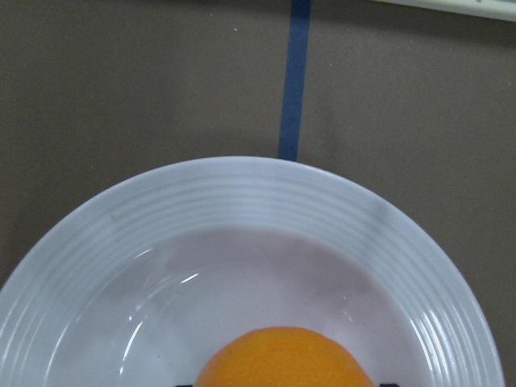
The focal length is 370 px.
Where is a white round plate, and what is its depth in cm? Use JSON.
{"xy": [197, 253], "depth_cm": 17.7}
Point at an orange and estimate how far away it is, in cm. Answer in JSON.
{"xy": [282, 356], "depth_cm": 14.5}
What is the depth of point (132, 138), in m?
0.194
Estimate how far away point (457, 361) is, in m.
0.164
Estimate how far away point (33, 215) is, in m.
0.192
